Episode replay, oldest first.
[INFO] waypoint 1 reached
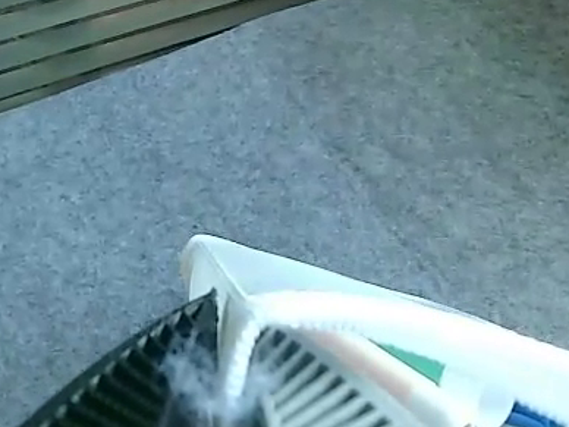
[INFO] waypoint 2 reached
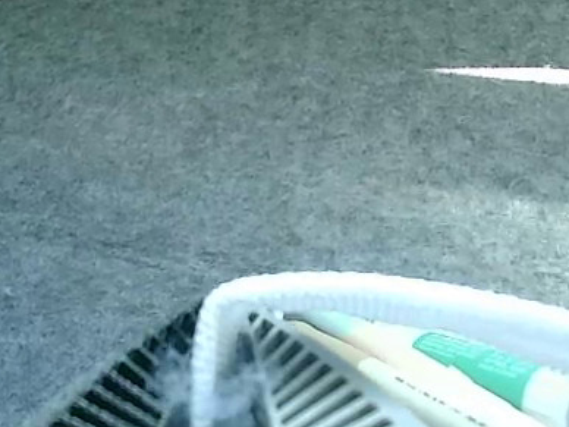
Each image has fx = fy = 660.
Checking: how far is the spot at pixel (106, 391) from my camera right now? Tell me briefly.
The camera is 3.9 inches from the spot at pixel (106, 391).
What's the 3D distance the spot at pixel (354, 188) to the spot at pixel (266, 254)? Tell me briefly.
Around 2.1 inches, point to point.
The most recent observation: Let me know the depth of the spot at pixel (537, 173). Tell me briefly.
It's 12.4 inches away.
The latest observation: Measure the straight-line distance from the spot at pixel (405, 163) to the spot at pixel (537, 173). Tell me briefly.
Close to 2.3 inches.
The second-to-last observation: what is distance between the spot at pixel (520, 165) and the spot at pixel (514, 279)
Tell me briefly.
That's roughly 3.3 inches.
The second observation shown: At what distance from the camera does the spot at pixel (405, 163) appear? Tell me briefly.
Roughly 12.6 inches.
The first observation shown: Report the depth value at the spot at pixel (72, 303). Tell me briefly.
It's about 13.6 inches away.
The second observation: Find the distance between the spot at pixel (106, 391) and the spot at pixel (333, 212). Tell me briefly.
8.7 inches
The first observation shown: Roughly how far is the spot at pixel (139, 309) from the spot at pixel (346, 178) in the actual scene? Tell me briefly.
I'd say 5.7 inches.
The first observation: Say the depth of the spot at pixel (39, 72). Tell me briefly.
Depth: 17.4 inches.
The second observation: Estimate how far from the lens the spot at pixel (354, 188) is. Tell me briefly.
Somewhere near 12.4 inches.
